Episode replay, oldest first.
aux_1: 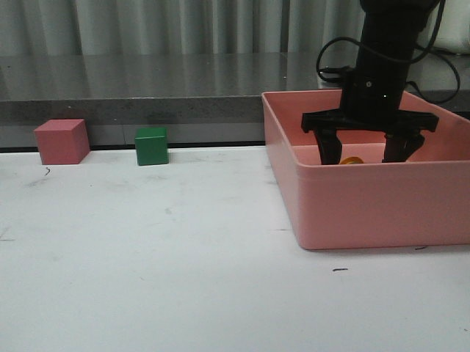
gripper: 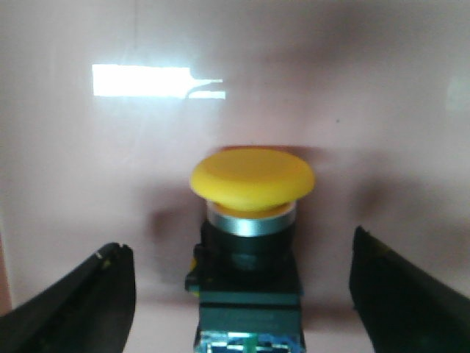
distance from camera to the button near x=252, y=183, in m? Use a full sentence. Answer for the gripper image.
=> Seen from the camera, the button near x=252, y=183 lies at a depth of 0.102 m.
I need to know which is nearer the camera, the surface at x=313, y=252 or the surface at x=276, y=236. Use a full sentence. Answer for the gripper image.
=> Weighing the surface at x=313, y=252 against the surface at x=276, y=236 for camera distance, the nearer is the surface at x=276, y=236.
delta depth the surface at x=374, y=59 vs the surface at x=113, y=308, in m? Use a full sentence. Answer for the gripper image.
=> The distance from the camera to the surface at x=374, y=59 exceeds that to the surface at x=113, y=308 by 0.025 m.
